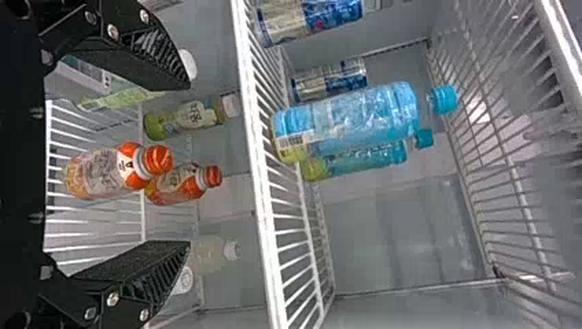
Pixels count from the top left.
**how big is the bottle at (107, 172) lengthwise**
Approximately 5.6 inches.

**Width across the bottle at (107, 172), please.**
Approximately 2.4 inches.

